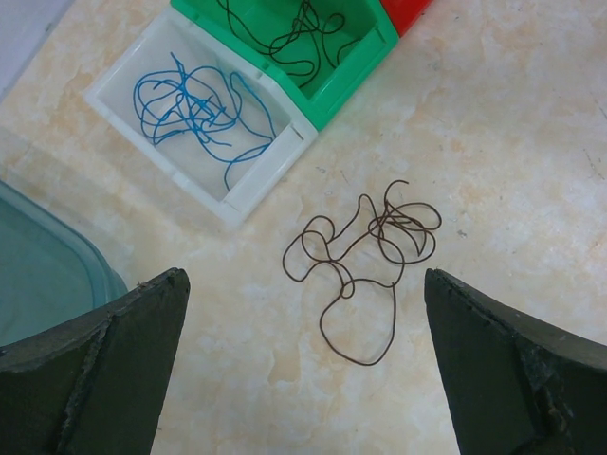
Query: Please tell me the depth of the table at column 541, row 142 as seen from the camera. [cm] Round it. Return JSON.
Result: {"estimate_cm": 38}
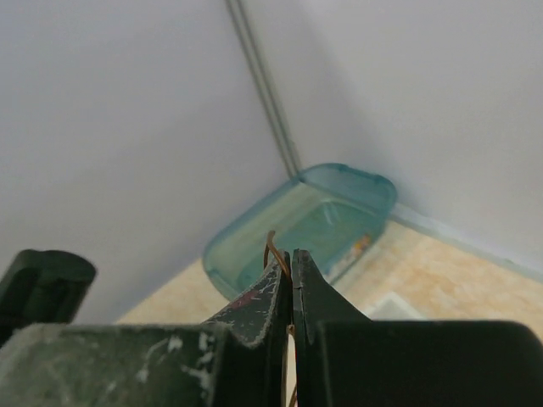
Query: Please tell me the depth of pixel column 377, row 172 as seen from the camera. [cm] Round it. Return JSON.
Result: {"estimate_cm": 73}
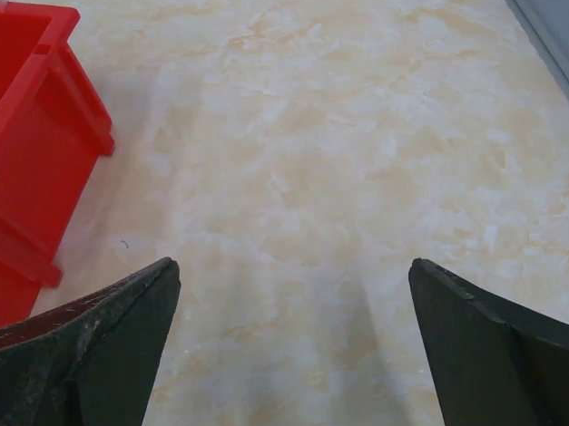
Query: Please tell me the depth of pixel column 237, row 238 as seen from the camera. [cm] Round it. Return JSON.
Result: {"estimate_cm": 23}
